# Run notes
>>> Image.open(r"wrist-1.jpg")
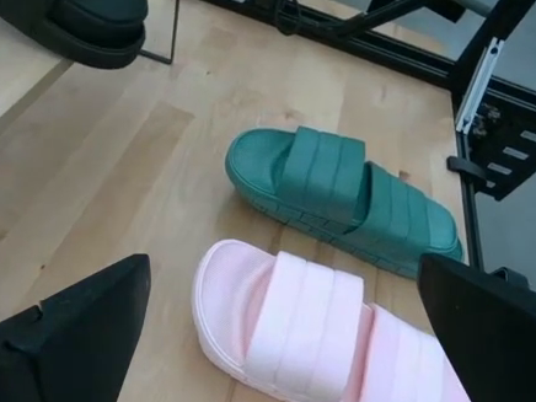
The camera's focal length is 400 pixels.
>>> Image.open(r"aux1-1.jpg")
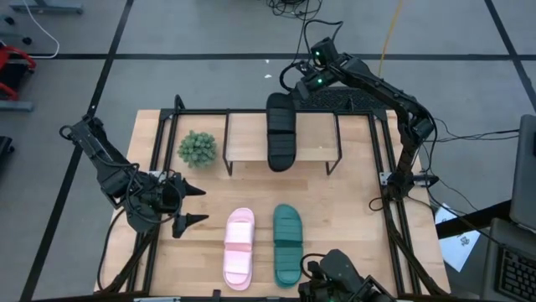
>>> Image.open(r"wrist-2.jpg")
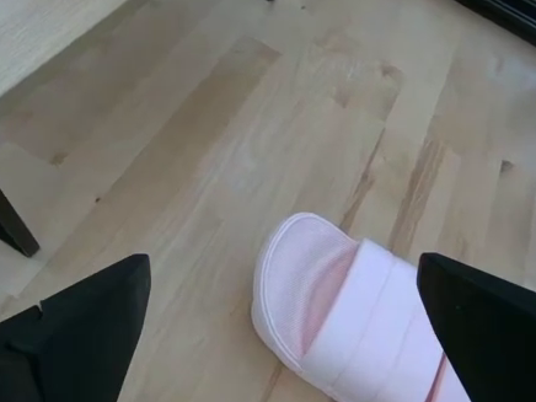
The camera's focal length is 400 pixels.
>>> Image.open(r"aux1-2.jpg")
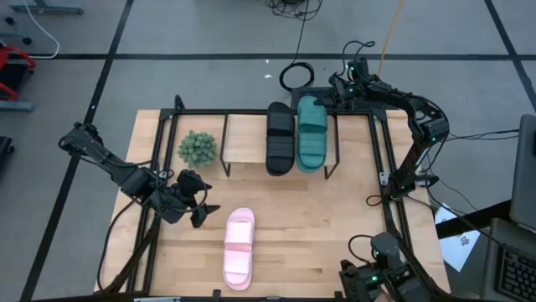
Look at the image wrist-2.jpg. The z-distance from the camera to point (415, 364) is 0.235 metres.
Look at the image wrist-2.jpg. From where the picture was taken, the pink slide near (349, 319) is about 0.242 metres away.
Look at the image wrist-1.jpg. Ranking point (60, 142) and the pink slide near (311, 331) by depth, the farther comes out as point (60, 142).
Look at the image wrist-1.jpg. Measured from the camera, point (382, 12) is 0.663 metres away.
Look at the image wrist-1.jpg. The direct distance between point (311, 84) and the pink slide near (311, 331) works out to 0.436 metres.
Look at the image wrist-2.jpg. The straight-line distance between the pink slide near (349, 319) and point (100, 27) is 0.217 metres.
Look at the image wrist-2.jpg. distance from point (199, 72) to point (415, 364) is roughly 0.326 metres
